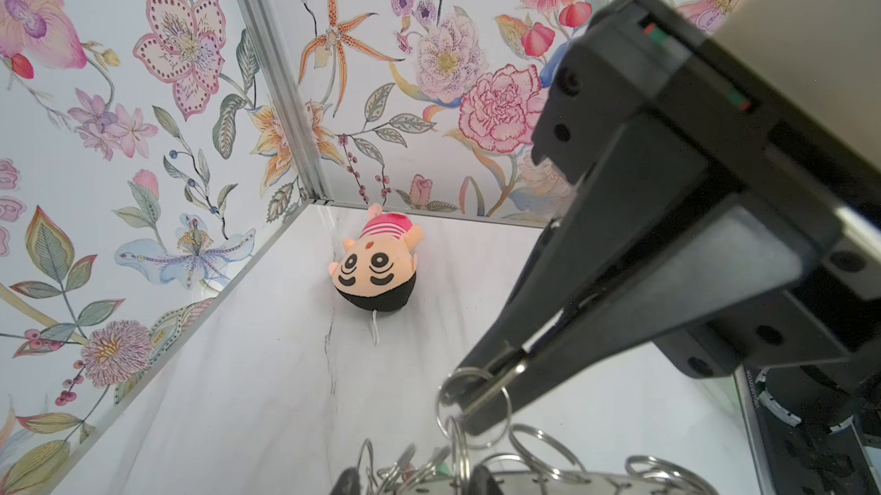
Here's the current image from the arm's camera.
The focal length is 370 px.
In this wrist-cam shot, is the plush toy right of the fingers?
no
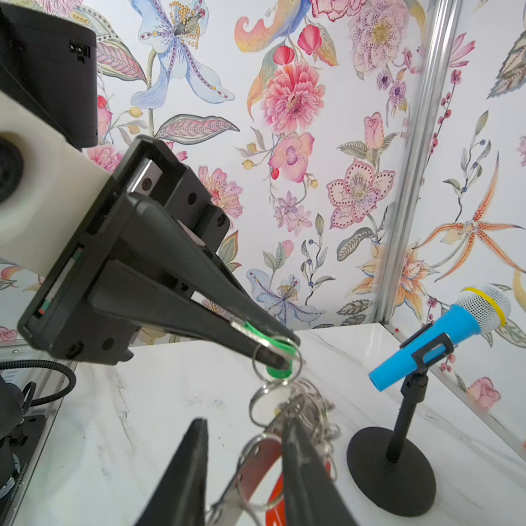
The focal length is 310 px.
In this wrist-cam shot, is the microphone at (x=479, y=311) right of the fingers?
yes
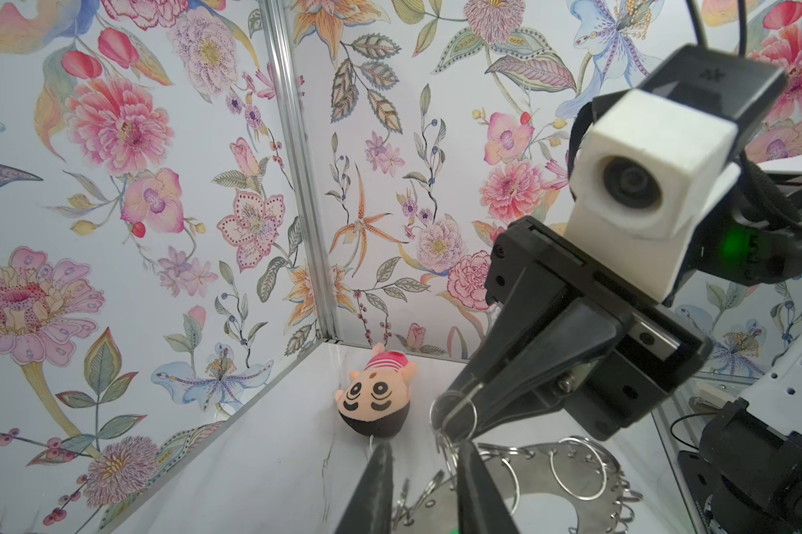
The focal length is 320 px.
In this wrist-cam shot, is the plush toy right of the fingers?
no
